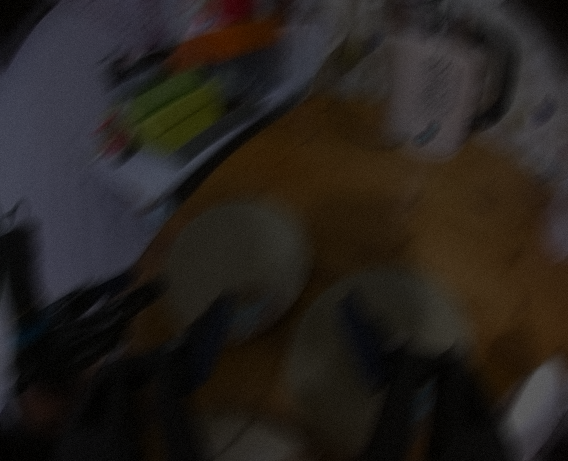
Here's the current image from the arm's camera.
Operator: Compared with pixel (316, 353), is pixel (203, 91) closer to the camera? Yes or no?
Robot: No.
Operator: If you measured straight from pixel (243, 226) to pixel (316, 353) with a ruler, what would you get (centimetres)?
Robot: 14.2
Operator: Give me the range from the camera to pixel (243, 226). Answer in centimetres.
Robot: 22.3
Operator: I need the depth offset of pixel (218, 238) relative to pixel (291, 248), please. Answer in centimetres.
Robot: 3.0
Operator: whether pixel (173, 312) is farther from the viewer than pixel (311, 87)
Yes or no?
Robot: No.
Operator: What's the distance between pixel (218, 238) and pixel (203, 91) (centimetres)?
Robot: 30.9
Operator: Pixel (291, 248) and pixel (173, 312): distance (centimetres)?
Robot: 12.6
